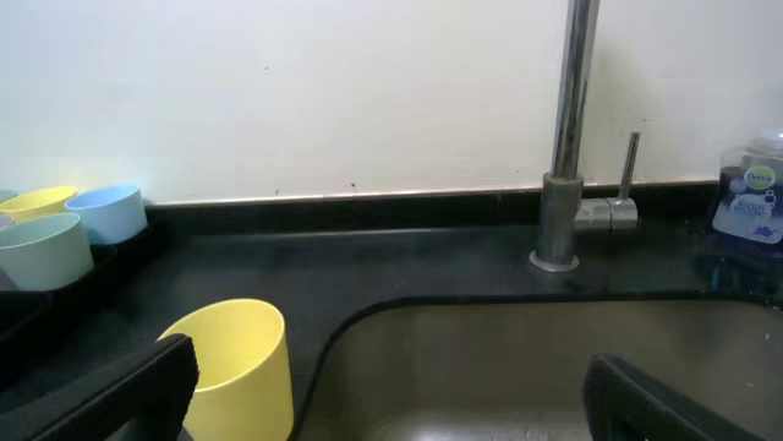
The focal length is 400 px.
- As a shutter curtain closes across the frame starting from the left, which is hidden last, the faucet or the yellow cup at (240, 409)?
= the faucet
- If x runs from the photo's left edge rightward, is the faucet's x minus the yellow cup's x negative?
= no
